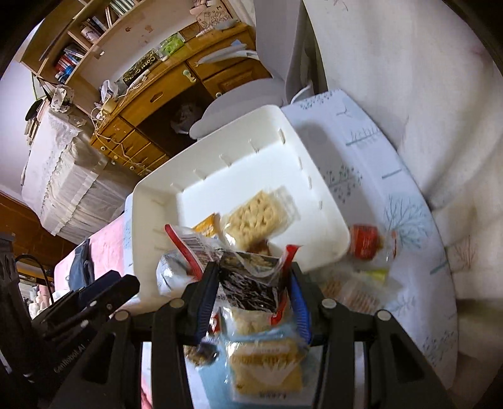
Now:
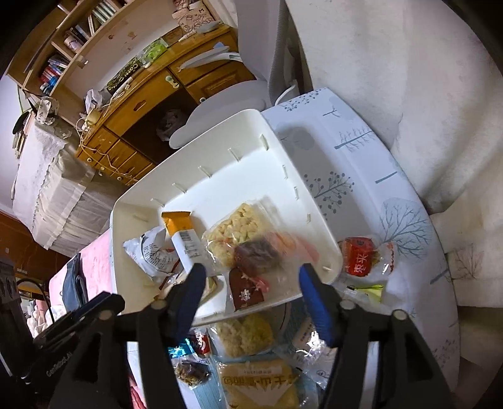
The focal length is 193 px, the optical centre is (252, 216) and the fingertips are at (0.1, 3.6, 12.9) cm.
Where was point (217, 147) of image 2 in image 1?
[237, 138]
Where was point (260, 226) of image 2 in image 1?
[275, 212]
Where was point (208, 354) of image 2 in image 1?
[219, 333]
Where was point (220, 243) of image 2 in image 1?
[238, 226]
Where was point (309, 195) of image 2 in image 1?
[324, 185]
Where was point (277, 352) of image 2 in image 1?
[286, 331]
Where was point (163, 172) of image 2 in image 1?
[184, 159]
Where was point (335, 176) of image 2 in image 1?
[346, 171]
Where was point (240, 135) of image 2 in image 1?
[260, 128]
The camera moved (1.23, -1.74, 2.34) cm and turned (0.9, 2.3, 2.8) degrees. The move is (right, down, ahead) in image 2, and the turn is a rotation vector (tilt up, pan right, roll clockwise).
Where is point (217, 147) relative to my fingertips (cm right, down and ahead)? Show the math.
In image 1: (237, 138)
Lens distortion: small
With the camera's turn undone = (237, 138) rotated by (-0.9, -2.3, -2.8) degrees = (226, 142)
Disparity in x = 226 - 217 = 9 px, too small to triangulate
Depth ≈ 29.0 cm
Right of the camera ≈ -5.5 cm
Down from the camera ≈ -11.0 cm
Offset = (right, down, depth) - fingertips = (-5.5, -11.0, 29.0) - (0.1, 3.6, 12.9) = (-5.6, -14.6, 16.1) cm
If I closed now, would that point be between the fingertips? no
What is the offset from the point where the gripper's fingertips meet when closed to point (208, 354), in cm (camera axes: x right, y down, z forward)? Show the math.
In image 1: (219, 333)
Lens distortion: too large to triangulate
Depth ≈ 23.4 cm
Right of the camera ≈ -6.6 cm
Down from the camera ≈ 21.0 cm
Offset = (right, down, depth) - fingertips = (-6.6, 21.0, 23.4) - (0.1, 3.6, 12.9) = (-6.7, 17.4, 10.5) cm
If I closed now, would that point be between the fingertips? no
